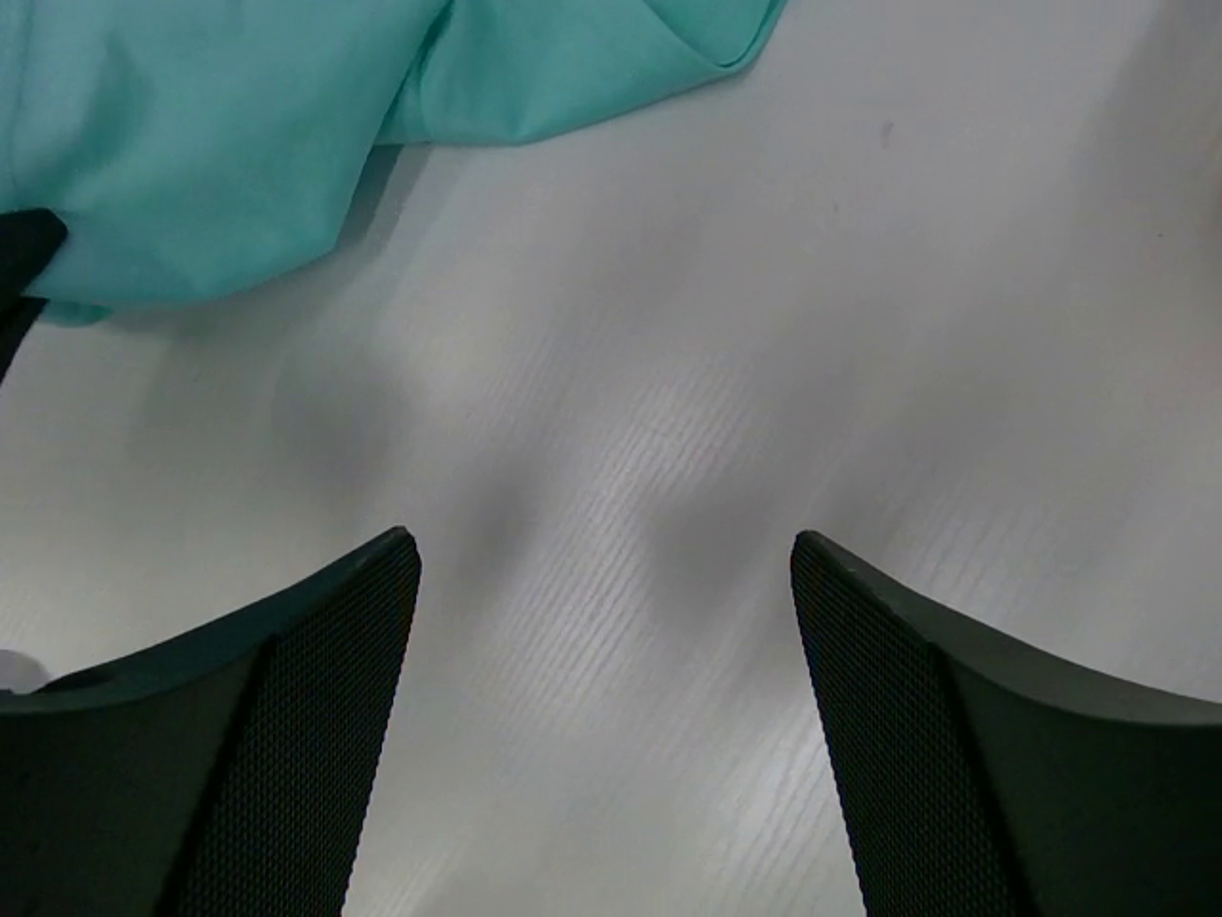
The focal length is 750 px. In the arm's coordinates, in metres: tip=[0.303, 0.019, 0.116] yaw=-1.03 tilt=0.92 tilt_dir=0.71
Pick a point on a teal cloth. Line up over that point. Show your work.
Teal cloth: pixel (197, 138)
Going straight down, the gripper lands at: (675, 520)
Offset right in the picture ≈ -0.148 m
Offset up in the picture ≈ 0.123 m
Picture right, in the arm's axes = (cos(yaw), sin(yaw)) = (cos(-1.03), sin(-1.03)) = (0.515, -0.857)
Picture up, in the arm's axes = (-sin(yaw), cos(yaw)) = (0.857, 0.515)
Move = offset right × picture right + offset up × picture up = -0.148 × (0.515, -0.857) + 0.123 × (0.857, 0.515) = (0.029, 0.190) m
New position = tip + move = (0.303, 0.019) + (0.029, 0.190) = (0.332, 0.209) m
Distance to move = √(0.029² + 0.190²) = 0.192 m
Lined up to begin with (within 0.02 m)? 0.192 ≥ 0.02, so no
